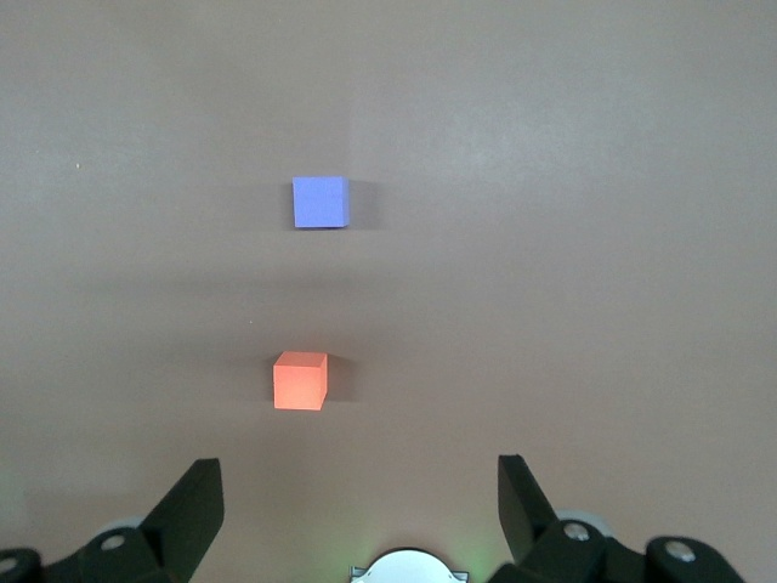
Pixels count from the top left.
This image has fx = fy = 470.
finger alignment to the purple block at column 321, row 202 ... left 7.0 cm and up 12.2 cm
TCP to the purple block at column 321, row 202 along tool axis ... 41.9 cm
